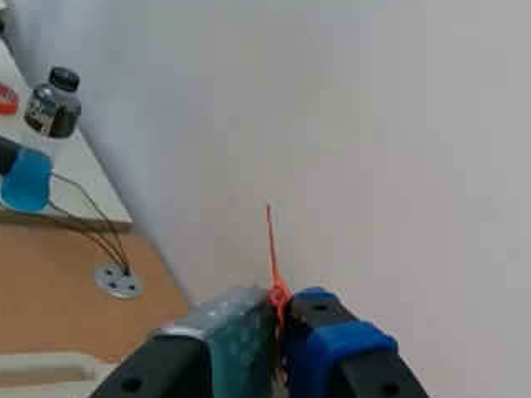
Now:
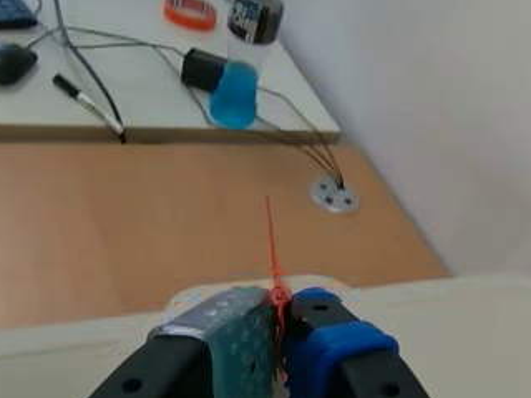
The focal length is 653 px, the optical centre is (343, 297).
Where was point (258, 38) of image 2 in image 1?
[53, 133]
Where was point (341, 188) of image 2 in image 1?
[126, 275]
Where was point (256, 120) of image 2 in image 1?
[48, 205]
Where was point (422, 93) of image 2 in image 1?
[205, 196]
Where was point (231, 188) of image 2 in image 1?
[14, 267]
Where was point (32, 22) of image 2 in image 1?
out of view
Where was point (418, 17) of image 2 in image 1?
[205, 131]
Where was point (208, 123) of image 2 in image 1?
out of view
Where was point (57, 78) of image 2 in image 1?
out of view
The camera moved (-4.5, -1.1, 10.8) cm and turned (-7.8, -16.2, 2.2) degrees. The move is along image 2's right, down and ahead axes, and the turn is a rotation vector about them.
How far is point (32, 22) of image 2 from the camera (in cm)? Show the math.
Match in image 1: out of view, so can't triangulate
Estimated depth ≈ 94.9 cm
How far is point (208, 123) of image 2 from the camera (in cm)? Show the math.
Match in image 1: out of view, so can't triangulate
Estimated depth ≈ 93.6 cm
